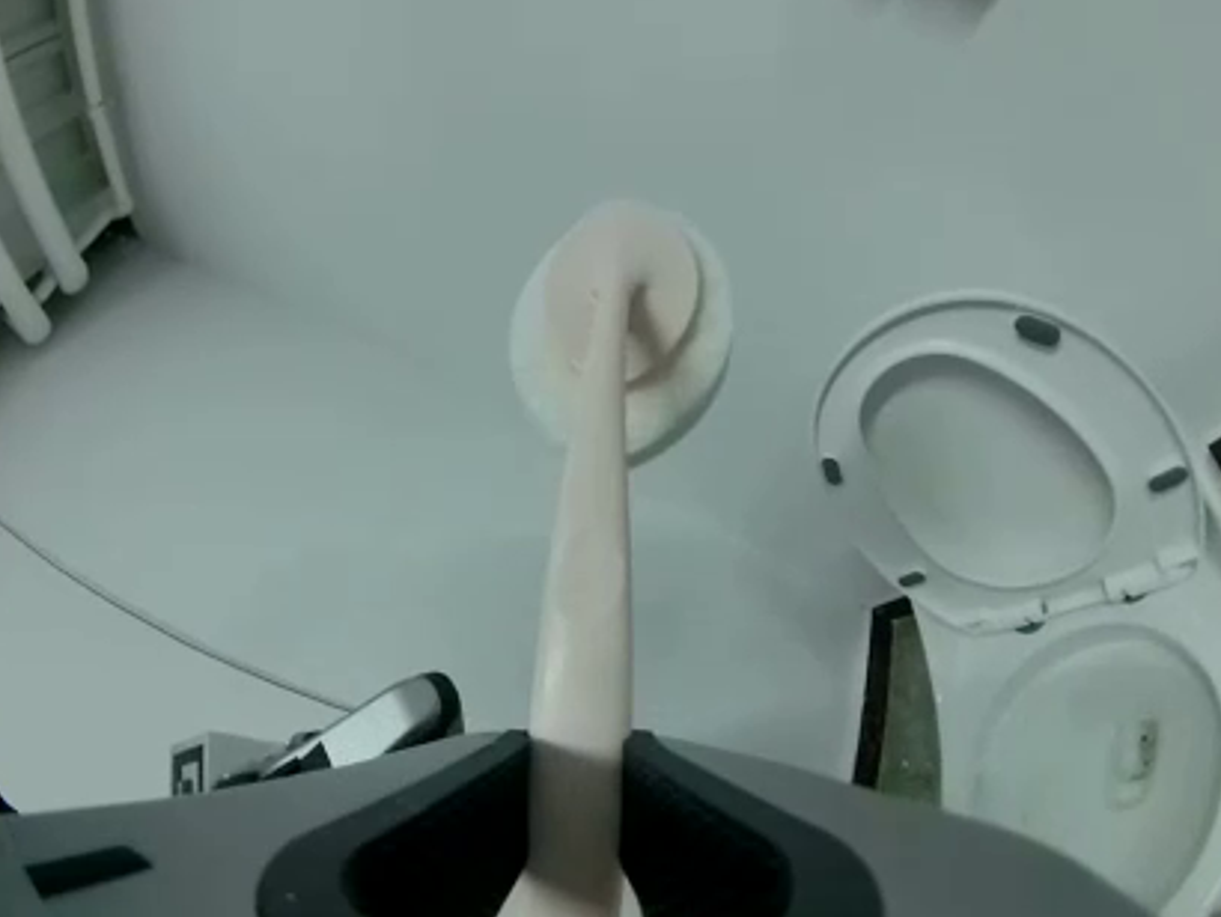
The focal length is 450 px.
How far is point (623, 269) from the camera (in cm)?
16.9
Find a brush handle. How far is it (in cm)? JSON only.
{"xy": [582, 665], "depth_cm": 10.8}
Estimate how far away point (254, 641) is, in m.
0.703
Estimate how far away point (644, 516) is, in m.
1.064
